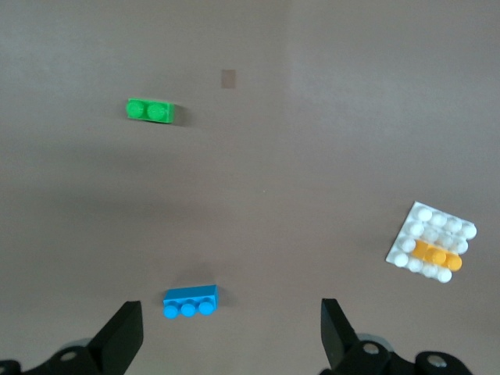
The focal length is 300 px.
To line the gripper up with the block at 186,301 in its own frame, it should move 110 mm to the left and 169 mm down.
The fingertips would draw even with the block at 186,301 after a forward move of 367 mm.
